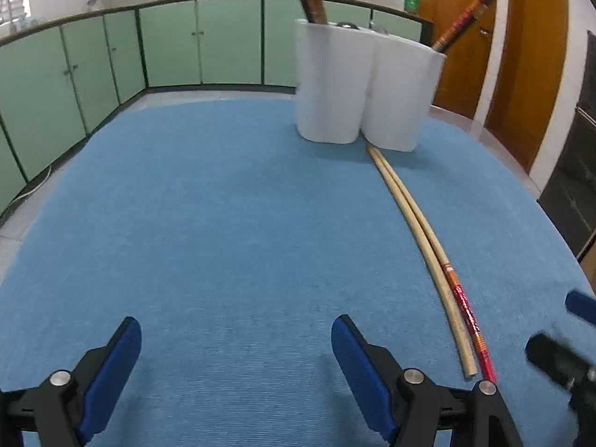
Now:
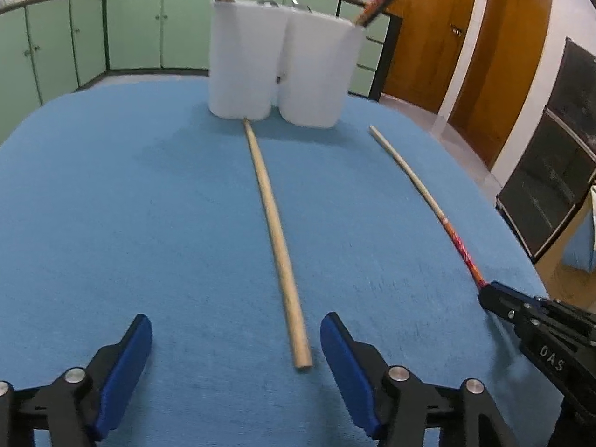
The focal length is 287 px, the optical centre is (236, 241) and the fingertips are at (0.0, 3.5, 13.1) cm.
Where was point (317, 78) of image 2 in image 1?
[401, 102]
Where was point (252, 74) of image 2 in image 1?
[344, 99]
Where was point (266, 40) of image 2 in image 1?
[356, 65]
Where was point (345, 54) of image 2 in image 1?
[427, 79]
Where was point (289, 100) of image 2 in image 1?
[374, 124]
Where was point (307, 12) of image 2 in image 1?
[386, 35]
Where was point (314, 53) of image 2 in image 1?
[398, 78]
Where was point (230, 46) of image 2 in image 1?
[324, 70]
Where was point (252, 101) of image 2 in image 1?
[343, 126]
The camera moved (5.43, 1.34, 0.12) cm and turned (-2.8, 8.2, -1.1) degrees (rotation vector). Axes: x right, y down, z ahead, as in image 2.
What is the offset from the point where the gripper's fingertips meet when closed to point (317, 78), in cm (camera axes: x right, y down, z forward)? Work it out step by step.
Match in image 1: (401, 102)
Lens distortion: too large to triangulate
Depth by eye ≈ 23.7 cm
Right of the camera ≈ 7.9 cm
Down from the camera ≈ -15.8 cm
Offset = (right, down, depth) - fingertips = (7.9, -15.8, 23.7) - (0.0, 3.5, 13.1) = (7.9, -19.3, 10.6) cm
If I closed now, would that point be between the fingertips? no
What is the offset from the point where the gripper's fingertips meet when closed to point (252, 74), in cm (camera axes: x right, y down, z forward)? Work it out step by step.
Match in image 1: (344, 99)
Lens distortion: too large to triangulate
Depth by eye ≈ 23.6 cm
Right of the camera ≈ 1.6 cm
Down from the camera ≈ -15.6 cm
Offset = (right, down, depth) - fingertips = (1.6, -15.6, 23.6) - (0.0, 3.5, 13.1) = (1.6, -19.1, 10.5) cm
If I closed now, would that point be between the fingertips? no
